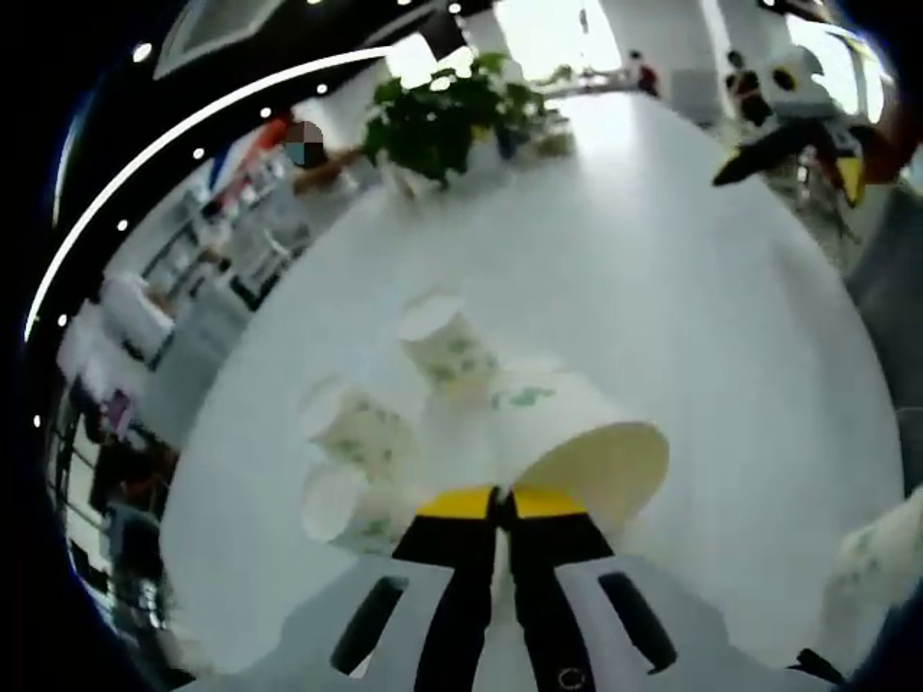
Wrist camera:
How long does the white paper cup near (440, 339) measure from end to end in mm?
78 millimeters
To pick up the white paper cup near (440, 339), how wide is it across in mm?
48 millimeters
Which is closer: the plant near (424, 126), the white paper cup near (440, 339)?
the white paper cup
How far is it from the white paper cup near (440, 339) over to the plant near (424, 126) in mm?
476 millimeters
